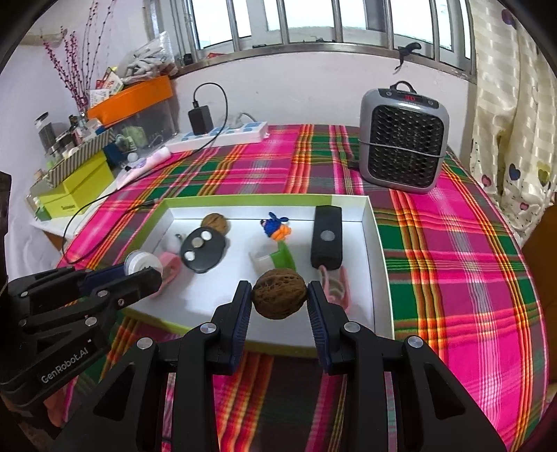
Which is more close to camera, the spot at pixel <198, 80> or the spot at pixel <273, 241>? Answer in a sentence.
The spot at pixel <273, 241> is the nearer one.
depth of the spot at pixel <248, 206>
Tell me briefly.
Depth: 22.9 centimeters.
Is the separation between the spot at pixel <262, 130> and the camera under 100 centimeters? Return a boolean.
True
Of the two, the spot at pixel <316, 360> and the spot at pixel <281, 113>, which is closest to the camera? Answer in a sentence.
The spot at pixel <316, 360> is closest.
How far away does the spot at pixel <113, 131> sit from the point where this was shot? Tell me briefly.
Roughly 38.7 centimeters from the viewpoint.
